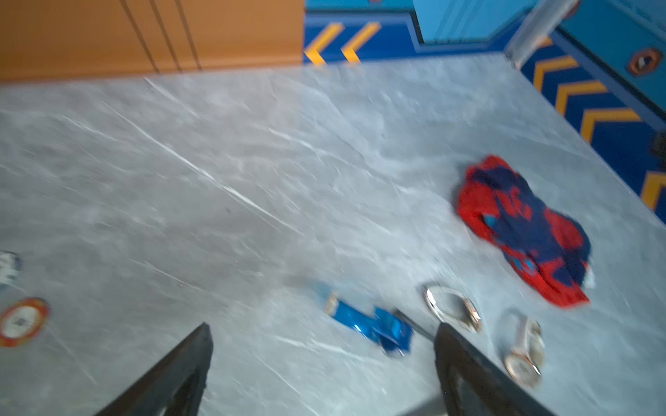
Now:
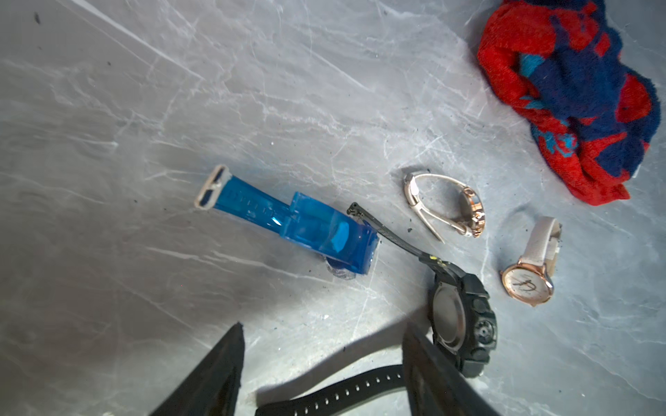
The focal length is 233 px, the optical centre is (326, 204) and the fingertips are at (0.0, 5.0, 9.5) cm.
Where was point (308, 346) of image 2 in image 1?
[374, 413]
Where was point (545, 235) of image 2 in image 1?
[524, 330]
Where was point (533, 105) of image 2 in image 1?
[499, 242]
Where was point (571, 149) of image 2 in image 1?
[533, 269]
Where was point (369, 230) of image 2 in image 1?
[407, 326]
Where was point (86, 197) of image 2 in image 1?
[245, 305]
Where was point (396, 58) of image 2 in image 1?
[409, 215]
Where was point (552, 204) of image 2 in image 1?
[532, 307]
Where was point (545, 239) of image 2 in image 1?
[525, 333]
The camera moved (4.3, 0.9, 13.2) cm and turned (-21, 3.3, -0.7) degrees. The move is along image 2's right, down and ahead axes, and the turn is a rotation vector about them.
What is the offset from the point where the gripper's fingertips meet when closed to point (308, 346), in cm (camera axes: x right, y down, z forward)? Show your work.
In image 1: (374, 413)
Lens distortion: small, but non-square pixels can throw off triangulation
Depth by eye ≈ 16.0 cm
Right of the camera ≈ -1.2 cm
Down from the camera ≈ 9.2 cm
Offset = (right, down, depth) - fingertips = (-1.2, 9.2, 16.0) - (0.0, 5.0, 9.5) = (-1.2, 4.2, 6.5) cm
Would closing now pinch that exact spot? no
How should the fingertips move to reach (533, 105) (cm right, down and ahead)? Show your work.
In image 1: (499, 242)
Lens distortion: small
Corrected for the turn = (499, 242) rotated by (21, -3.3, 0.7) degrees = (480, 158)
Shift in x = 480 - 533 = -53 px
Pixels from centre = 480 - 326 = 154 px
Depth = (focal length × move right - pixels from centre × move ahead) / shift = (233 × 4.3 - 154 × 13.2) / (-53) = (1001.9 - 2032.8) / (-53) = -1030.9 / (-53) = 19.5 cm
Right of the camera ≈ 17.4 cm
Down from the camera ≈ -7.7 cm
Offset = (right, down, depth) - fingertips = (17.4, -7.7, 19.5) - (0.0, 5.0, 9.5) = (17.4, -12.7, 10.0) cm
Would closing now pinch that exact spot? no
